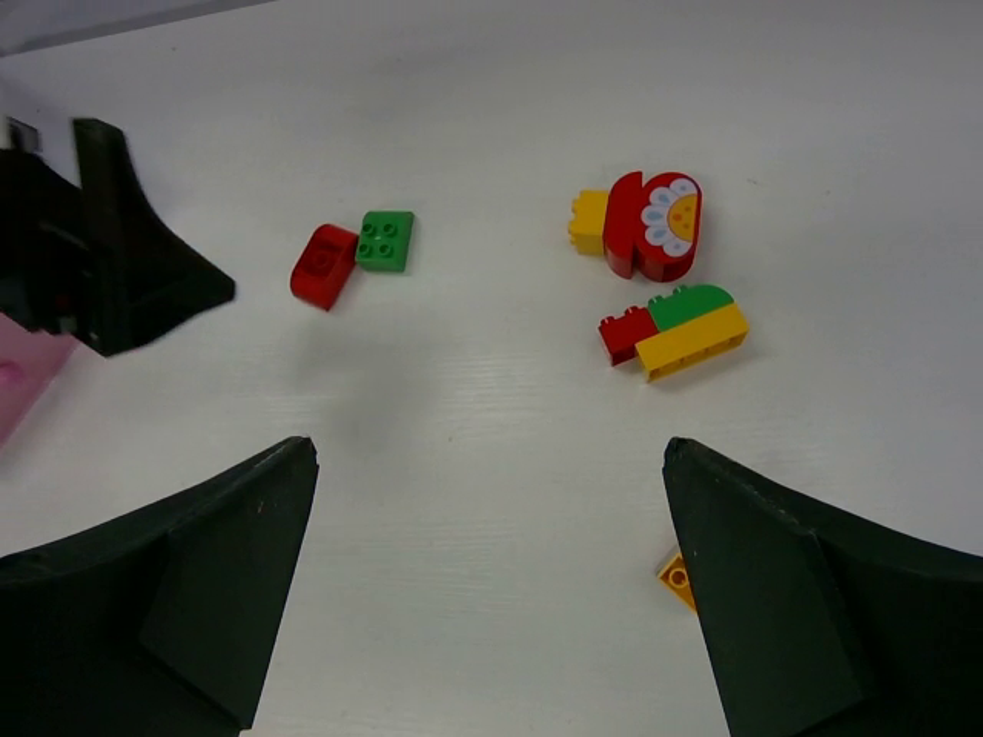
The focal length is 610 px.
Dragging a cursor across the photo from the left edge to the right edge, which would it pass first, the red lego located at (326, 264) or the yellow brick located at (718, 330)? Answer: the red lego
To help a person at the camera spot the yellow brick located at (718, 330), should I tell them it's left or right of the red lego located at (326, 264)? Answer: right
